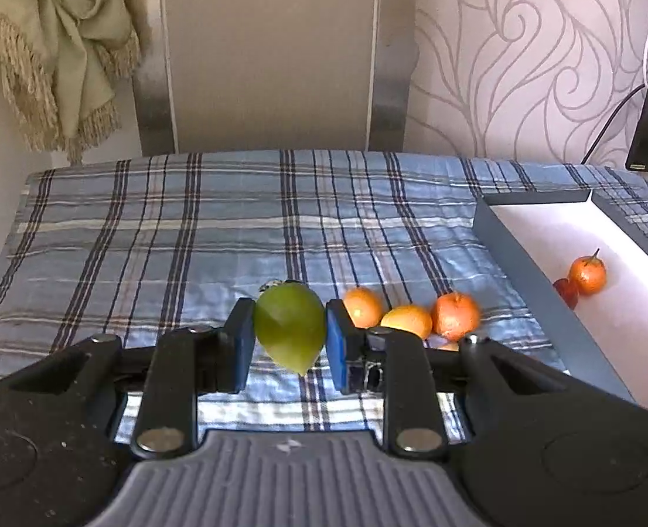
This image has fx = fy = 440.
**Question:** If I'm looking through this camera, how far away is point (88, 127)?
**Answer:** Approximately 0.48 meters

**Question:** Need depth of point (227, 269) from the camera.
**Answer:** Approximately 0.38 meters

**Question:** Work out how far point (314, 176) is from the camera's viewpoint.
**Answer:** Approximately 0.49 meters

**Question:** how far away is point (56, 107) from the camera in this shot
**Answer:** Approximately 0.41 meters

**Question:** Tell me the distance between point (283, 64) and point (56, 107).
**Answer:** Approximately 0.30 meters

